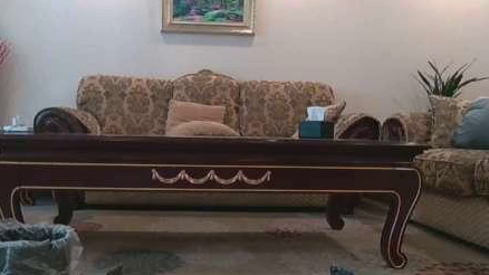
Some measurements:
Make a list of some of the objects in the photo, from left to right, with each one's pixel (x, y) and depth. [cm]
- brown patterned sofa: [106, 104]; 340.9 cm
- beige cushion: [180, 112]; 337.5 cm
- beige cushion: [200, 127]; 277.6 cm
- beige cushion: [204, 86]; 348.7 cm
- beige cushion: [270, 108]; 345.7 cm
- teal tissue box: [307, 129]; 198.4 cm
- beige cushion: [333, 112]; 296.3 cm
- green potted plant: [437, 82]; 366.4 cm
- beige cushion: [448, 113]; 250.5 cm

